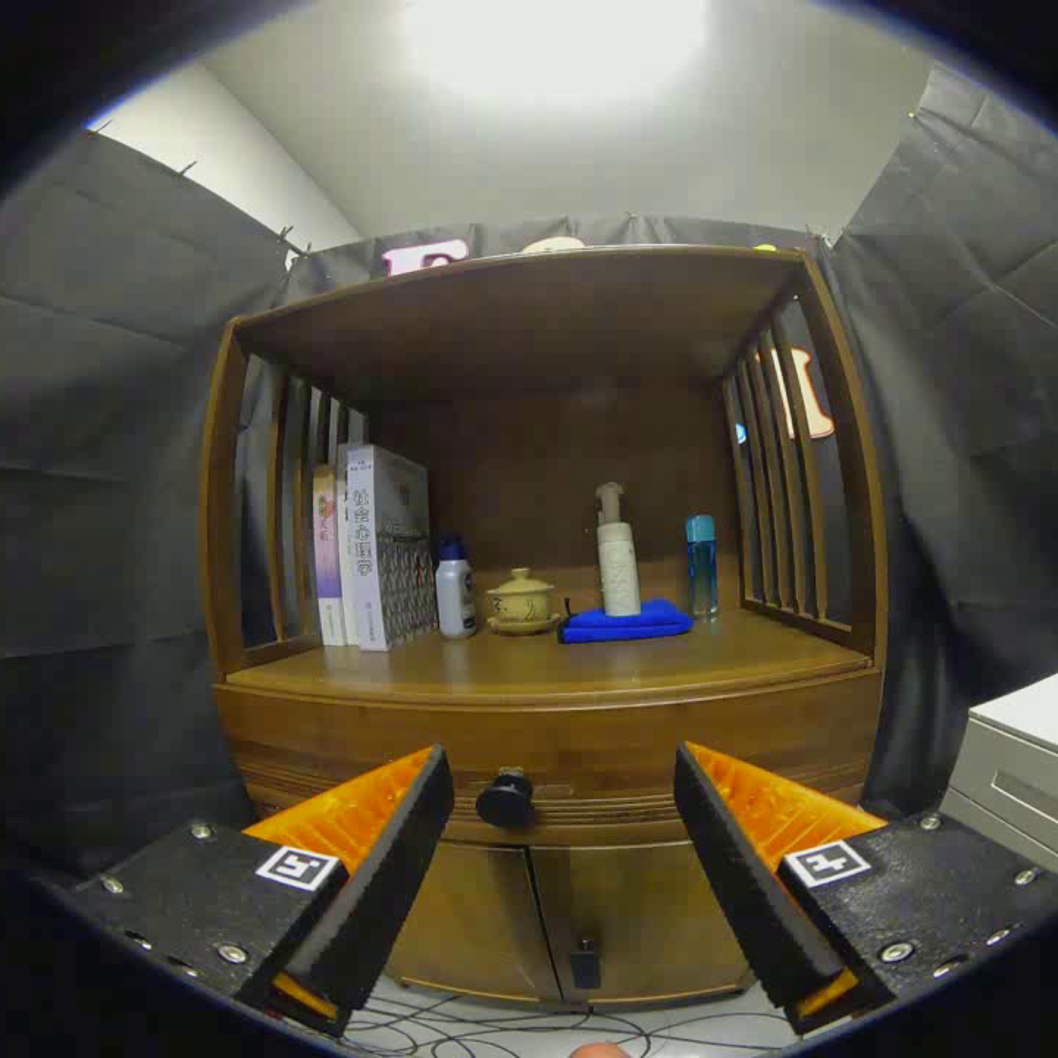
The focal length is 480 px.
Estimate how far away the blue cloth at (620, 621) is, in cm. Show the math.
Actual size ~ 13.2 cm
Edges: (562, 628), (686, 615)
Size in the image = sqrt((686 - 562)**2 + (628 - 615)**2) = 125 px
Depth = focal length * actual size / size in the image = 480 * 13.2 / 125 = 50.7 cm
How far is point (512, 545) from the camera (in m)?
0.667
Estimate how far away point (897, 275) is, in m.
0.830
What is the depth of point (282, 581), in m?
0.444
